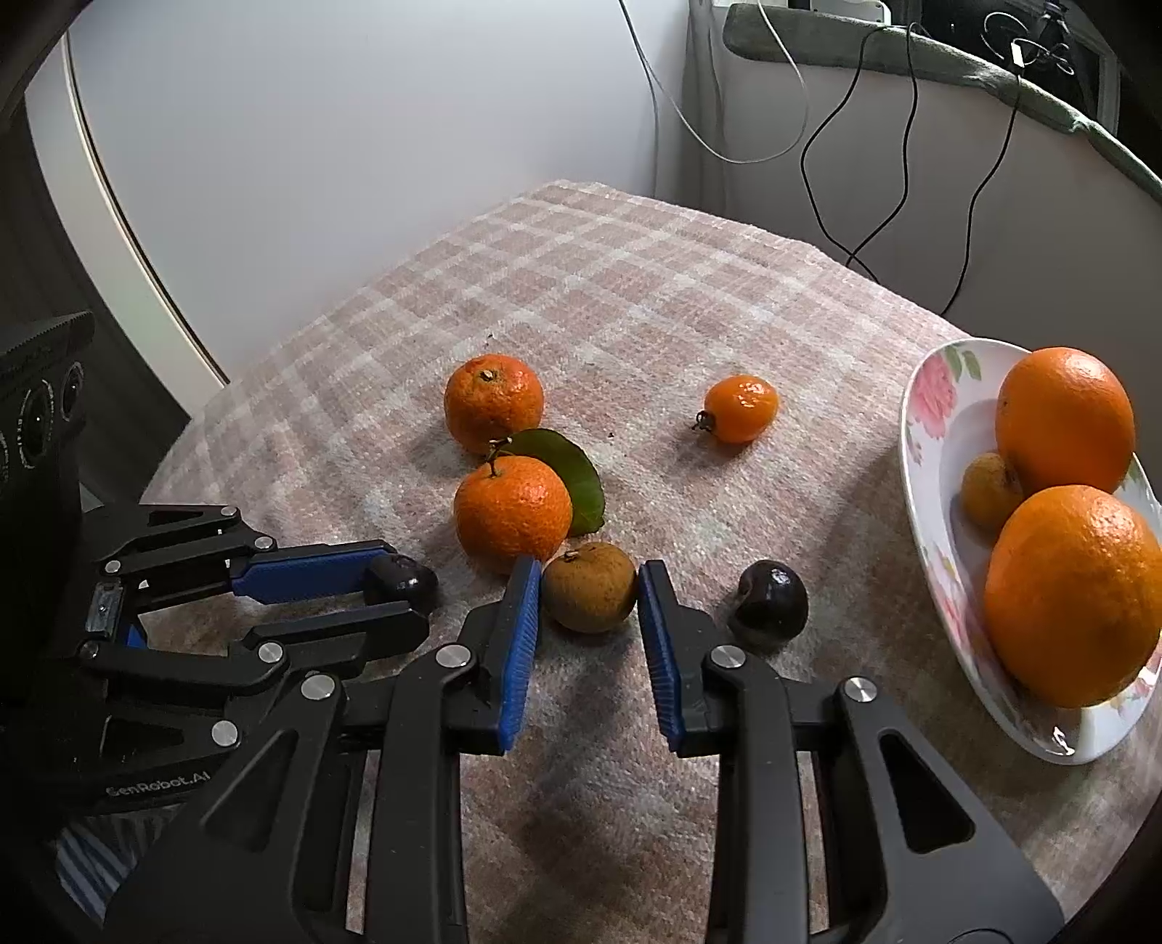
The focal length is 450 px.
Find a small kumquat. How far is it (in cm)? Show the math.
Pixel: (739, 409)
Edge pixels: (708, 389), (767, 428)
Span in pixels = √((767 − 708)² + (428 − 389)²) = 71 px
True span ≈ 2.6 cm
Distance from the camera = focal length × true span ÷ span in pixels = 450 × 2.6 ÷ 71 = 16.5 cm
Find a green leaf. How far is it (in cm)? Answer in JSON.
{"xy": [574, 471], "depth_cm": 15.1}
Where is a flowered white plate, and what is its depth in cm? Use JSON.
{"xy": [937, 465], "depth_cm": 12.0}
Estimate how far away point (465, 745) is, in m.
0.07
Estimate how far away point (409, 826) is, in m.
0.04
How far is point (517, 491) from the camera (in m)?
0.13
